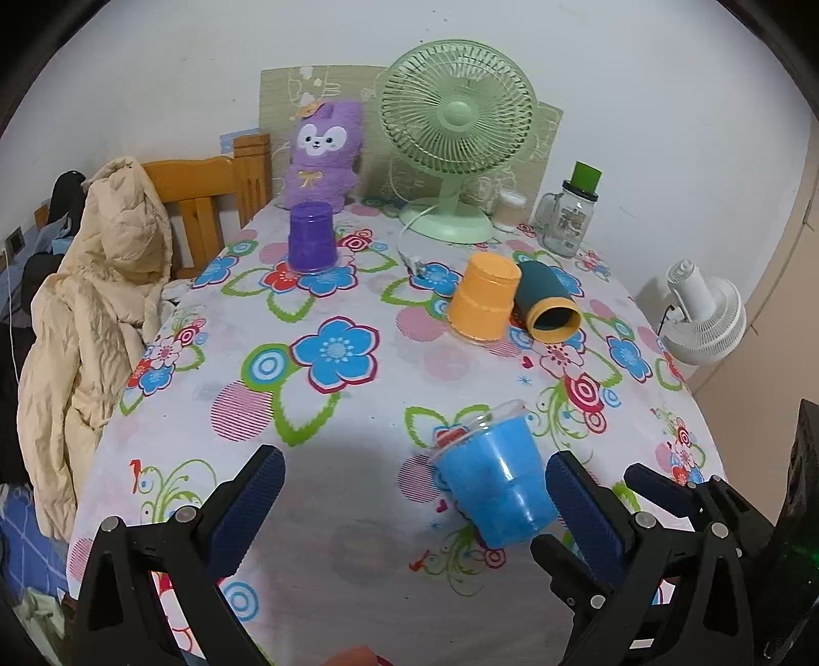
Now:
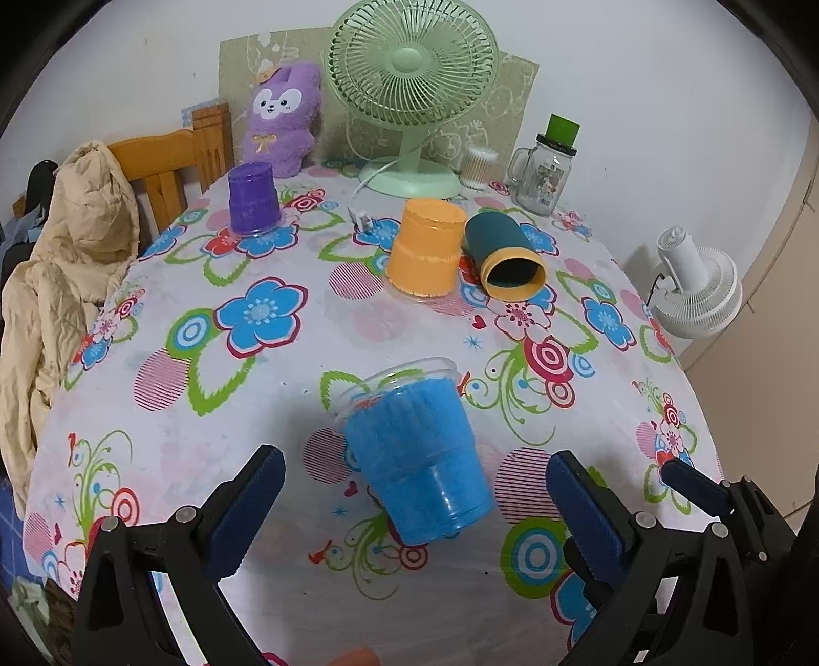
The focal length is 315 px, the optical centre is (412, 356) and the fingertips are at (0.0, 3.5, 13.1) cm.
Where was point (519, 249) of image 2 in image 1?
[560, 299]
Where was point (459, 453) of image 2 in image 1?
[532, 476]
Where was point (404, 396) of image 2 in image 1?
[491, 434]
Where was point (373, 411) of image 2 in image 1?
[466, 447]
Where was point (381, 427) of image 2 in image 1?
[473, 459]
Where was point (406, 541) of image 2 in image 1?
[490, 546]
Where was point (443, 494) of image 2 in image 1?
[522, 508]
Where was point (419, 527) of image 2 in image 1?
[504, 535]
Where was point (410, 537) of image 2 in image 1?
[495, 543]
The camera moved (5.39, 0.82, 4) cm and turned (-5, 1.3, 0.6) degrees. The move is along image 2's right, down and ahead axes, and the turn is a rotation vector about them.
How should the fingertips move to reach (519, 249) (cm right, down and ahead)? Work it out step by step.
Same point in image 1: (560, 299)
Lens distortion: too large to triangulate
Estimated depth ~ 27.0 cm
Right of the camera ~ 10.0 cm
Down from the camera ~ -10.0 cm
From the fingertips = (right, down, depth) - fingertips = (10.0, -10.0, 27.0) - (0.0, 3.5, 13.1) = (10.0, -13.5, 13.9) cm
Between the fingers? no
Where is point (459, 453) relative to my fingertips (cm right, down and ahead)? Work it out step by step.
Same point in image 1: (532, 476)
Lens distortion: too large to triangulate
Estimated depth ~ 13.7 cm
Right of the camera ~ 2.1 cm
Down from the camera ~ 4.4 cm
From the fingertips = (right, down, depth) - fingertips = (2.1, 4.4, 13.7) - (0.0, 3.5, 13.1) = (2.1, 0.9, 0.6) cm
Between the fingers? maybe
